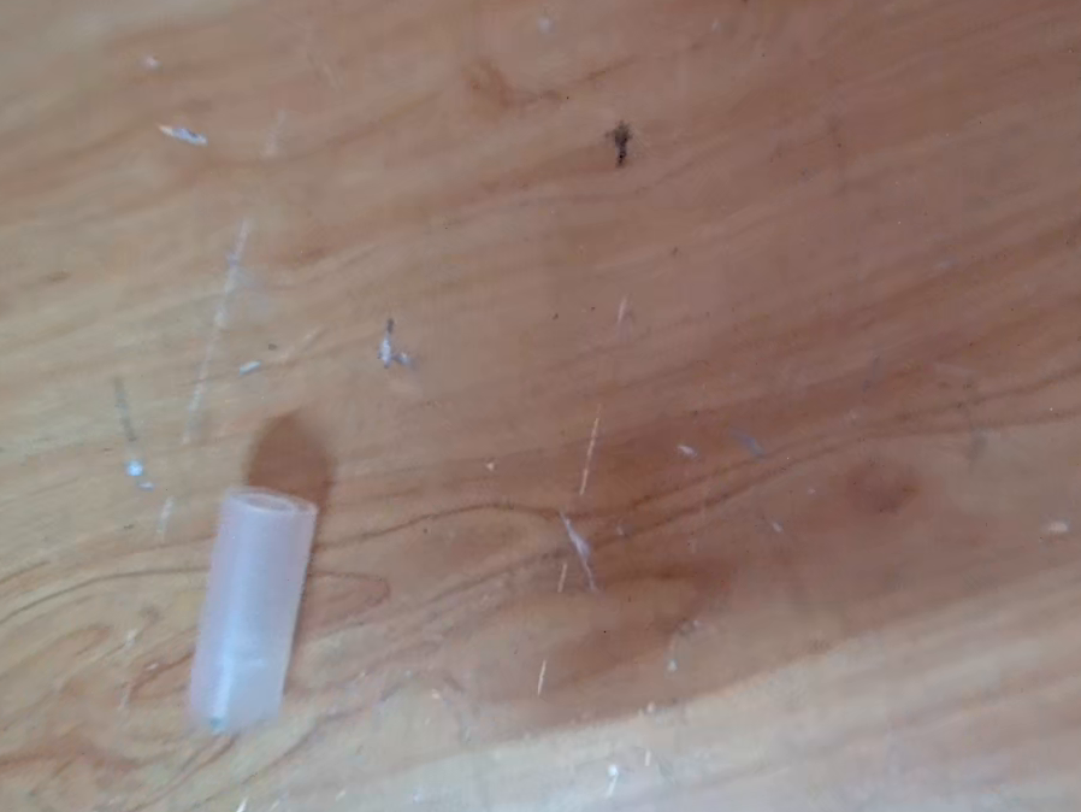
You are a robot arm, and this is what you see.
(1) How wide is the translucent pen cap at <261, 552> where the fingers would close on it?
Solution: 1.5 centimeters
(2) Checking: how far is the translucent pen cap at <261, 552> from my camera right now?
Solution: 12.9 centimeters
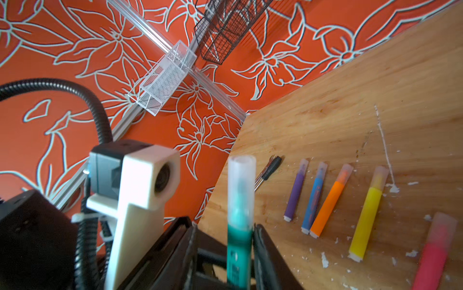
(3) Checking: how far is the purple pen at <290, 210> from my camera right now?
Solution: 33.2 centimeters
